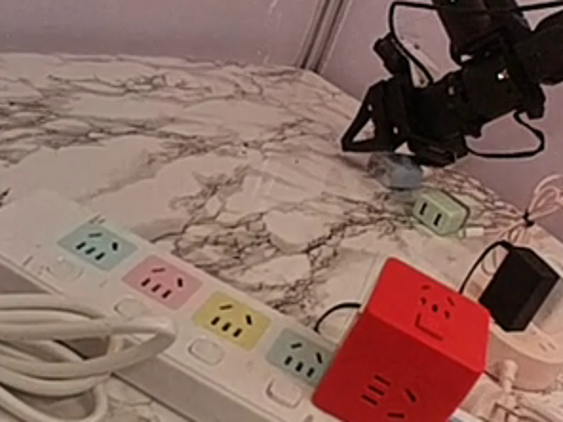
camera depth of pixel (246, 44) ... 91.3 cm
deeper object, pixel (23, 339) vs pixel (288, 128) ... Pixel (288, 128)
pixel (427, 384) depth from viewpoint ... 26.5 cm
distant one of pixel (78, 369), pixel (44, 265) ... Pixel (44, 265)
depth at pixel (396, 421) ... 27.6 cm
